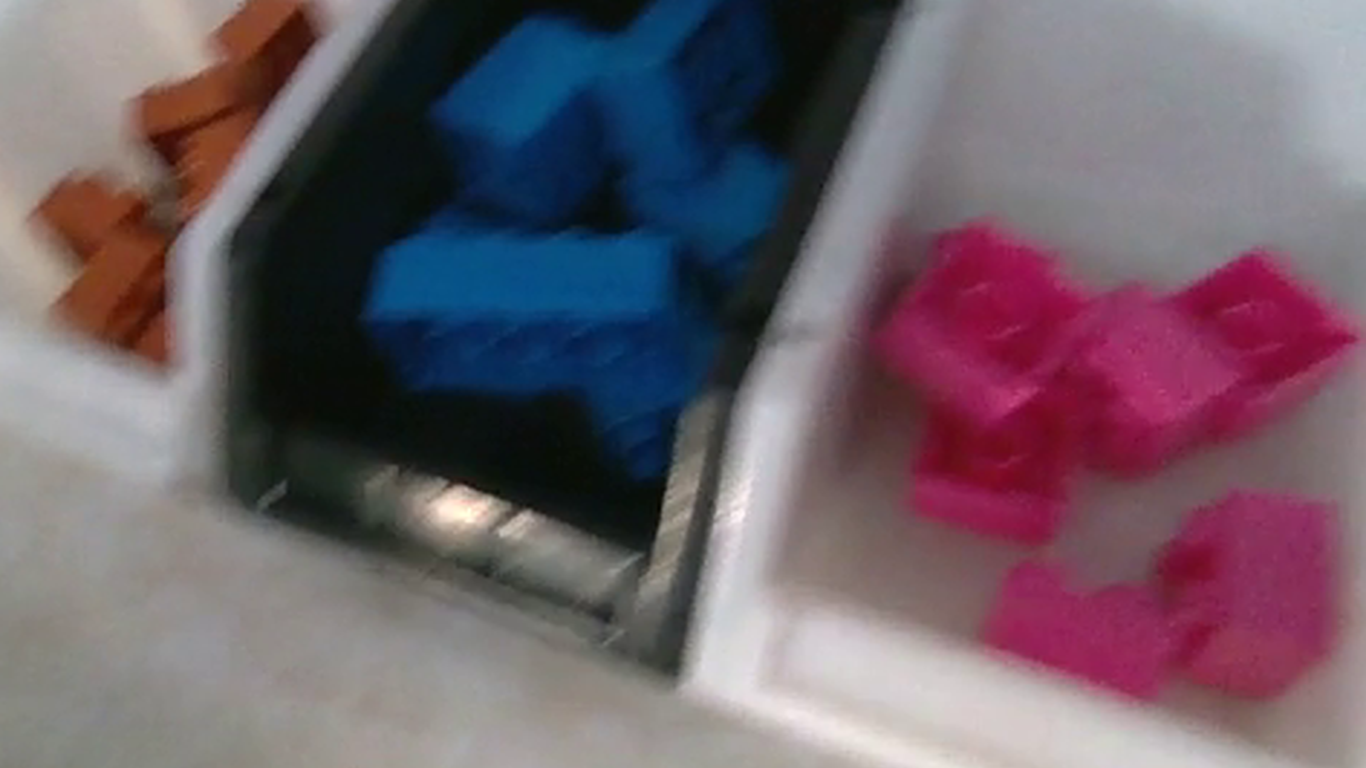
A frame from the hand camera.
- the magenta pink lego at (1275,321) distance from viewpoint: 25 centimeters
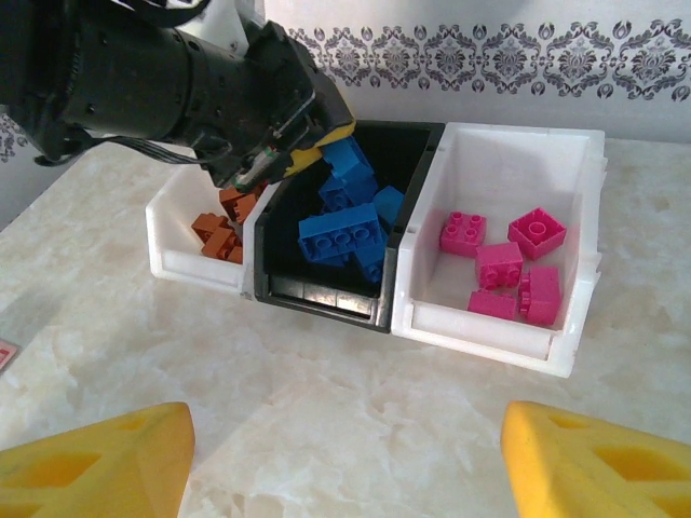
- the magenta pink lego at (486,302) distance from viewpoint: 30 centimeters
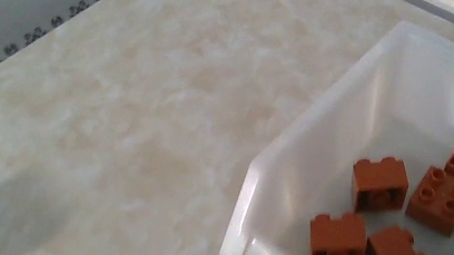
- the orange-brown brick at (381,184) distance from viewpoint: 27 centimeters
